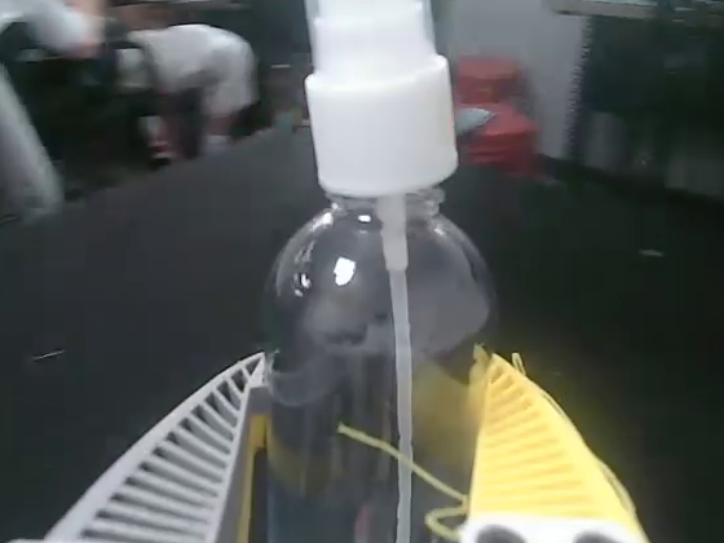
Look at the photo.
(1) Please verify whether the lens is less than 5.3 cm from the capped bottle at pixel (375, 336). Yes or no?
Solution: no
(2) In three-dimensional space, how far apart are pixel (354, 437) and the capped bottle at pixel (375, 336)? (in cm)
Solution: 1.8 cm
(3) Depth order question: does pixel (555, 440) come after pixel (484, 16) going away from the camera? Yes or no?
Solution: no
(4) distance pixel (597, 499) and pixel (382, 48)
(in cm)
Solution: 7.1 cm
(5) From the viewpoint of this shot, is pixel (354, 437) under 4.6 cm away? Yes or no?
Solution: no
